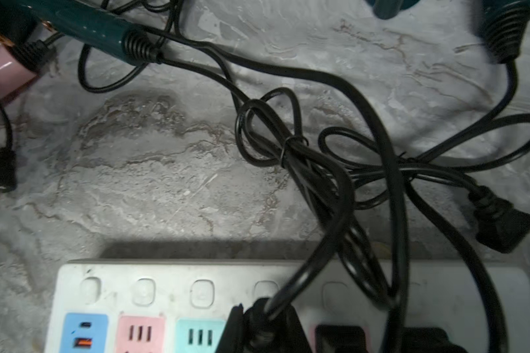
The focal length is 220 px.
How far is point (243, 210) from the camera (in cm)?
18.1
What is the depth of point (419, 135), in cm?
17.4
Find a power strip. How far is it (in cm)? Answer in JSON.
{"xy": [165, 303], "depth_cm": 14.5}
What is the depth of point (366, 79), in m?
0.19
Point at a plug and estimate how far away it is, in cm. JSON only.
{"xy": [506, 224], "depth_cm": 13.4}
